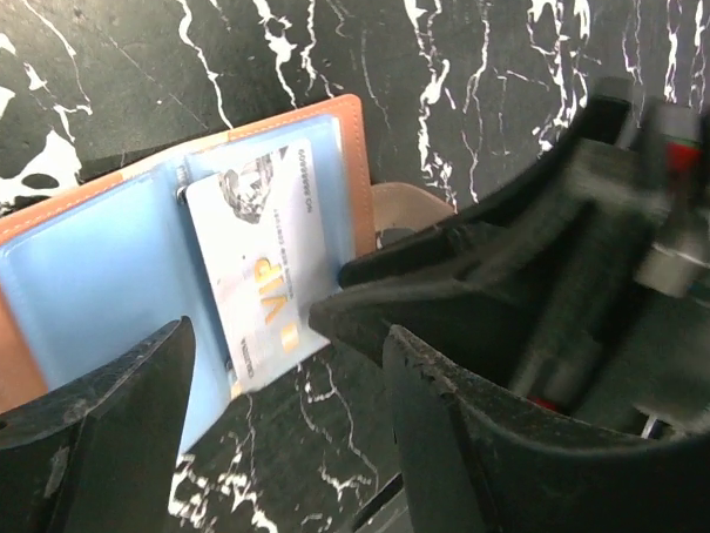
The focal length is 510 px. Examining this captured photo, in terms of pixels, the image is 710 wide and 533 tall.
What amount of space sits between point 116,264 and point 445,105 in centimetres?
16.5

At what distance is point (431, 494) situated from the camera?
0.327ft

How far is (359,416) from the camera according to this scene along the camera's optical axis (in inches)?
10.51

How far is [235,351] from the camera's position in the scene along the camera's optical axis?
0.18 m

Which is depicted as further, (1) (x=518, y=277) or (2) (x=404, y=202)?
(2) (x=404, y=202)

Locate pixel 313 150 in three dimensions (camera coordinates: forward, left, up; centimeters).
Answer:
(18.6, 1.6, 4.2)

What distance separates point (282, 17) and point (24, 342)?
0.14 meters

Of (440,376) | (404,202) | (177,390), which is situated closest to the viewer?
(440,376)

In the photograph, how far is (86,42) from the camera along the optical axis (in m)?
0.14

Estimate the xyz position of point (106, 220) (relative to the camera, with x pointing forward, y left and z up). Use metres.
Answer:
(0.139, 0.072, 0.013)

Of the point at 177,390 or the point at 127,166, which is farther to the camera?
the point at 127,166

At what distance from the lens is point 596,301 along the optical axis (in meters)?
0.13

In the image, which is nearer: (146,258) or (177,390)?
(177,390)

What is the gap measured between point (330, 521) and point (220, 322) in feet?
0.52

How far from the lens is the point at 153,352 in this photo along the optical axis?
0.11m

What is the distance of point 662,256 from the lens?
0.363 ft

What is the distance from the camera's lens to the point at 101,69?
0.14 metres

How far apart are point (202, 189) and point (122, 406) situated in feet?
0.29

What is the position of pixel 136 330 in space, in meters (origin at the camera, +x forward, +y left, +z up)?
(0.154, 0.069, -0.020)

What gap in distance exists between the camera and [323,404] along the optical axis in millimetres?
246

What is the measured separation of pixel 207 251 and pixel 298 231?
3.9 centimetres

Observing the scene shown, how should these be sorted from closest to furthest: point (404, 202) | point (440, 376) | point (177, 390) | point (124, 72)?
point (440, 376), point (177, 390), point (124, 72), point (404, 202)

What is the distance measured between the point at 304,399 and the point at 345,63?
0.486ft
